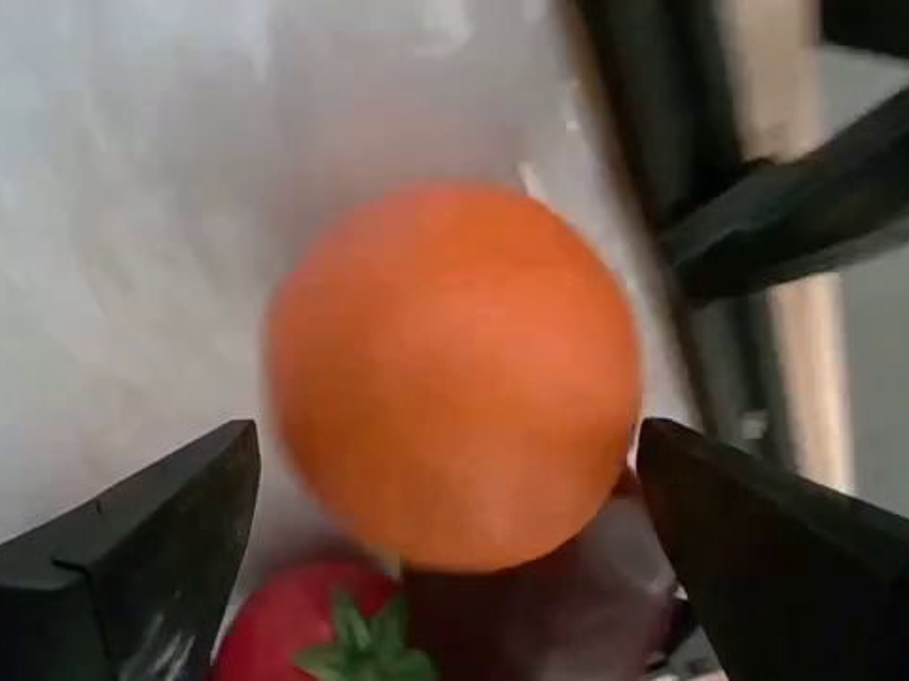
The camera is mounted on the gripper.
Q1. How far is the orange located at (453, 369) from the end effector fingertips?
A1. 21 millimeters

